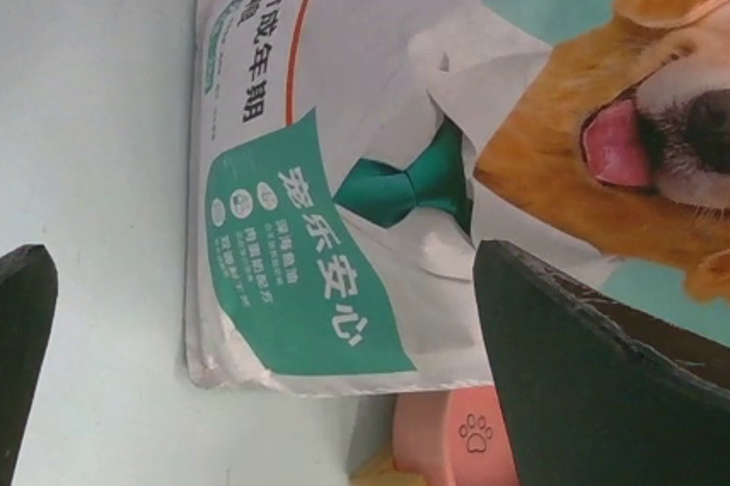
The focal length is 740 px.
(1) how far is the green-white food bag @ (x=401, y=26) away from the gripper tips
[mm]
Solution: 116 mm
